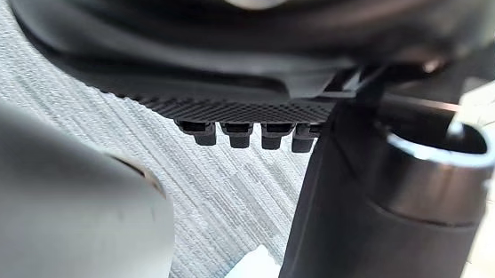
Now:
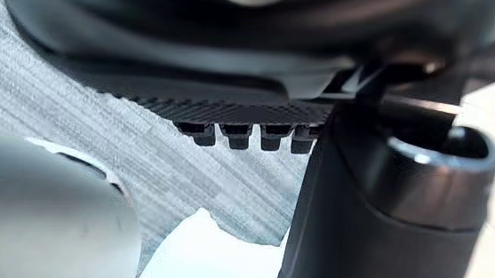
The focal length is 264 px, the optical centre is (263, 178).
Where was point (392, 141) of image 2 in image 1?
on the gripper
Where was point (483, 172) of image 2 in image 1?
on the gripper
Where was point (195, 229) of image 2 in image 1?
[260, 259]
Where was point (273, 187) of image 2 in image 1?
hidden
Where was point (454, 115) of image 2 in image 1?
on the gripper
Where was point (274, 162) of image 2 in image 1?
hidden
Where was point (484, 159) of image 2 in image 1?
on the gripper
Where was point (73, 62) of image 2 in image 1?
on the gripper
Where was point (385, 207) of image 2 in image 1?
on the gripper
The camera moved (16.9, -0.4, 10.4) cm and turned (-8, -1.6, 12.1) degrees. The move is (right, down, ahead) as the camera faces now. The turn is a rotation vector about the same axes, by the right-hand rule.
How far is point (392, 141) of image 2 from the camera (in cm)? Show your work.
In image 1: it moves with the camera, so can't triangulate
Depth by eye ≈ 4.6 cm
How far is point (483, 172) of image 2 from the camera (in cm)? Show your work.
In image 1: it moves with the camera, so can't triangulate
Depth by eye ≈ 4.5 cm
